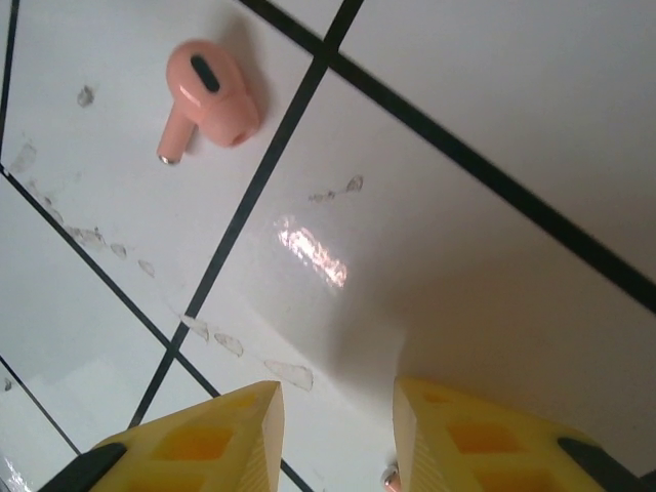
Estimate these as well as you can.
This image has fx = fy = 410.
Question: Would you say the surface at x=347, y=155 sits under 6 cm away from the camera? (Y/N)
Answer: N.

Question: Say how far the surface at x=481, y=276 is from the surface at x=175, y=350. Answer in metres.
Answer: 0.097 m.

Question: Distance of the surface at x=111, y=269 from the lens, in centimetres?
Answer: 13.4 cm.

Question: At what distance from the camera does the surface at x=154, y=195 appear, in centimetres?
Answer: 11.5 cm.

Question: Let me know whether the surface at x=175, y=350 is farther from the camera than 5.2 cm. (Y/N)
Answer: Y.

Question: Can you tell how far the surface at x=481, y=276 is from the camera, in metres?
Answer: 0.079 m.

